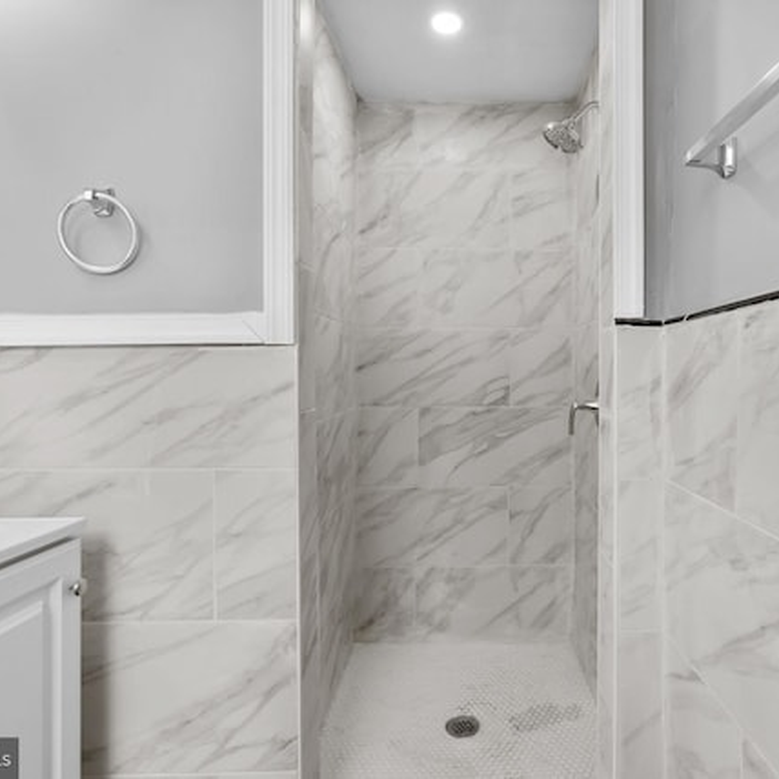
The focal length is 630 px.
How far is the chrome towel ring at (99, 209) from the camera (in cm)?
135.4
